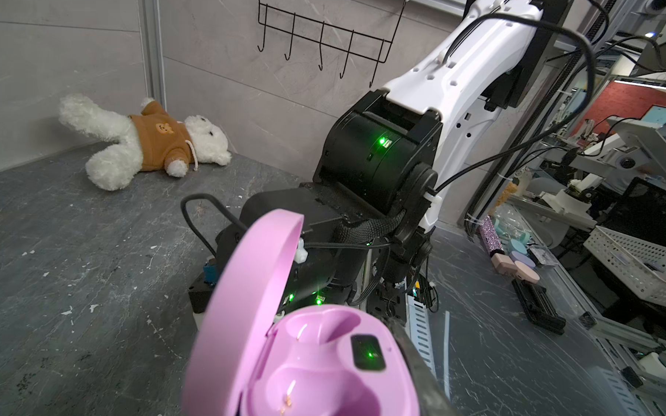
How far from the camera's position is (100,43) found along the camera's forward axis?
57.6cm

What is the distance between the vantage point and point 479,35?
218 mm

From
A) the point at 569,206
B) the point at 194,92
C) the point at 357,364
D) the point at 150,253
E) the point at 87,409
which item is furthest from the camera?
the point at 569,206

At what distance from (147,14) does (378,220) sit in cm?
86.0

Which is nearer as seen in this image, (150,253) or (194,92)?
(150,253)

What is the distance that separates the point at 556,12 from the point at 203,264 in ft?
1.771

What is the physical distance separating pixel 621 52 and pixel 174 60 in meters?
1.068

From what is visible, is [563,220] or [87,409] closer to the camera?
[87,409]

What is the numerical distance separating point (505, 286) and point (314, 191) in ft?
2.049

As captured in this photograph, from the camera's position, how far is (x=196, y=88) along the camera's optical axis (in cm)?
74.0

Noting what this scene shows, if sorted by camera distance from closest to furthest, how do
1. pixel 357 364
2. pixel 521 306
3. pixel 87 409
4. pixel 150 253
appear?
pixel 357 364, pixel 87 409, pixel 150 253, pixel 521 306

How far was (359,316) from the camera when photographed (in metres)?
0.078

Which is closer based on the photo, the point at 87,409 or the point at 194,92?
the point at 87,409

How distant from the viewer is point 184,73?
72.5cm

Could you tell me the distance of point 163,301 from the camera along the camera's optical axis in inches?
14.22

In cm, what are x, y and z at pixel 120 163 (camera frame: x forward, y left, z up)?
(46.9, 40.5, 7.9)

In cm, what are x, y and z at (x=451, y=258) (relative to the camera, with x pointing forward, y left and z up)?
(63.1, -29.9, -11.7)

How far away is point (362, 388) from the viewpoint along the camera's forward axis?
5.8 centimetres

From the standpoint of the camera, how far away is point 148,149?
53.5 cm

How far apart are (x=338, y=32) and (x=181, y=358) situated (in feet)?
2.196

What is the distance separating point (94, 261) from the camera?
14.92 inches

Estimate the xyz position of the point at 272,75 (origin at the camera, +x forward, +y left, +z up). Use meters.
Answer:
(0.676, 0.167, 0.345)

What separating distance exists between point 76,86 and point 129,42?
0.175 m
